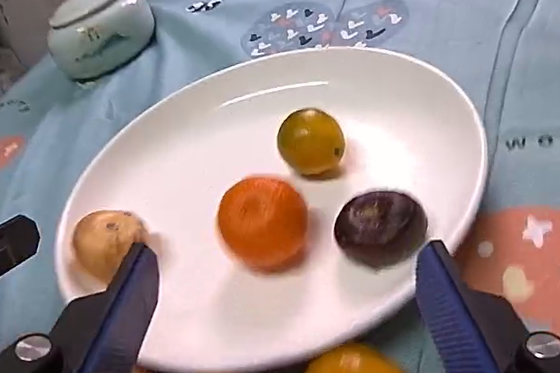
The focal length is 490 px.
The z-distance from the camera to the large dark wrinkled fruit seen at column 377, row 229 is 21.8 centimetres.
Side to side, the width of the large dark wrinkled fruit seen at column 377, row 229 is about 4.1 centimetres.
